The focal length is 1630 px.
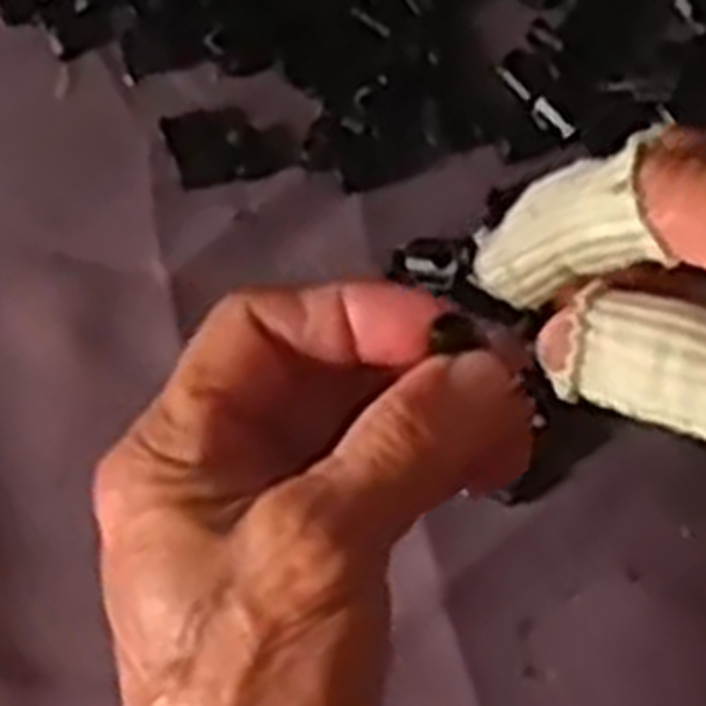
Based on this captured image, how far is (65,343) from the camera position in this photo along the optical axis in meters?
0.43

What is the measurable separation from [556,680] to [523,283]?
13.1 centimetres

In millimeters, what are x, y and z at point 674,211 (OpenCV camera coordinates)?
(57, -25, 291)

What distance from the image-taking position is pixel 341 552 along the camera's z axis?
292mm

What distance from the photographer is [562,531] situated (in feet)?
1.34

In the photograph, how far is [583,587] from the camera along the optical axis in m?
0.41

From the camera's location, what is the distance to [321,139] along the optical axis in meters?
0.44

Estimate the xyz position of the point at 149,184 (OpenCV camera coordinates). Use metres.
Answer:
(-0.055, -0.045, 0.438)

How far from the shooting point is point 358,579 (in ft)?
0.97

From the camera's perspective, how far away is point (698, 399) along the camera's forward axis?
0.30 metres

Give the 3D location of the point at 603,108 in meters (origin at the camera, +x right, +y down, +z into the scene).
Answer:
(0.067, -0.065, 0.436)

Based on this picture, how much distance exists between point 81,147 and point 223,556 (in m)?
0.18

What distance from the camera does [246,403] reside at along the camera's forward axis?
1.042 ft

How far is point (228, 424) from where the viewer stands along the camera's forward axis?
12.38 inches
